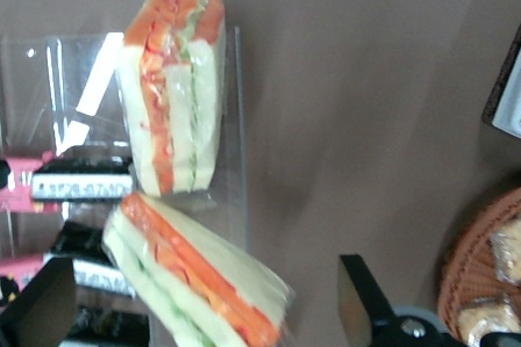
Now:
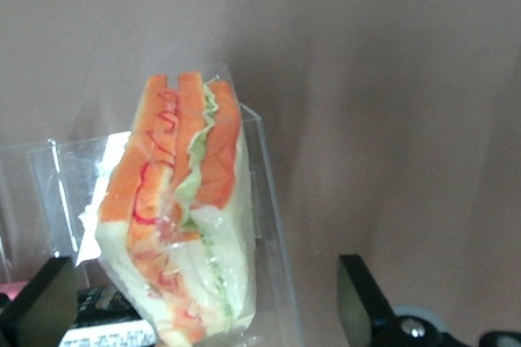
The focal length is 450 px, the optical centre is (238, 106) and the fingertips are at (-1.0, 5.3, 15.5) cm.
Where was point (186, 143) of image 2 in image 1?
[184, 16]
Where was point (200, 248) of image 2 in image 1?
[189, 77]
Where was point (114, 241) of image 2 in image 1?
[127, 61]
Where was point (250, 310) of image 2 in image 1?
[210, 162]
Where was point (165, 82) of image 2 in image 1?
out of view
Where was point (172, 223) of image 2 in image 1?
[170, 54]
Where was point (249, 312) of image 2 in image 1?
[208, 164]
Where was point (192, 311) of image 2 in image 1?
[169, 149]
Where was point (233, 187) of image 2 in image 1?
[217, 38]
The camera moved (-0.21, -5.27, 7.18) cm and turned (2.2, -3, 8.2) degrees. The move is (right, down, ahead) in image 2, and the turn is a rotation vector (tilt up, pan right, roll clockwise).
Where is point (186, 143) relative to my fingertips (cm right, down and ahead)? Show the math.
Same point in image 1: (184, 16)
Lens distortion: small
Without the rotation = (184, 16) rotated by (-2.2, 3, -8.2) degrees = (197, 41)
Parallax in y = 41 - 143 = -102 px
Pixels from centre = 41 - 106 = -65 px
Depth = (focal length * move down - pixels from centre * move ahead) / parallax = (450 * (-5.27) - (-65) * 7.18) / (-102) = (-2371.5 - (-466.7)) / (-102) = -1904.8 / (-102) = 18.7 cm
Right of the camera = (x - centre x) * depth / focal length = (186 - 238) * 18.7 / 450 = -2.2 cm
Down from the camera = (y - centre y) * depth / focal length = (143 - 106) * 18.7 / 450 = 1.5 cm
From the fingertips = (right, down, depth) - fingertips = (-2.2, 1.5, 18.7) - (-1.0, 5.3, 15.5) = (-1.2, -3.8, 3.2) cm
Would closing now pinch that exact spot? no
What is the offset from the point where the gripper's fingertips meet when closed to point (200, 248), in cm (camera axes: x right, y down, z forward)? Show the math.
Same point in image 1: (189, 77)
Lens distortion: small
Without the rotation = (189, 77) rotated by (-2.2, 3, -8.2) degrees = (210, 100)
Parallax in y = 100 - 248 = -148 px
Pixels from centre = 100 - 106 = -6 px
Depth = (focal length * move down - pixels from centre * move ahead) / parallax = (450 * (-5.27) - (-6) * 7.18) / (-148) = (-2371.5 - (-43.08)) / (-148) = -2328.42 / (-148) = 15.7 cm
Right of the camera = (x - centre x) * depth / focal length = (200 - 238) * 15.7 / 450 = -1.3 cm
Down from the camera = (y - centre y) * depth / focal length = (248 - 106) * 15.7 / 450 = 5.0 cm
From the fingertips = (right, down, depth) - fingertips = (-1.3, 5.0, 15.7) - (-1.0, 5.3, 15.5) = (-0.3, -0.3, 0.2) cm
Would closing now pinch that exact spot? yes
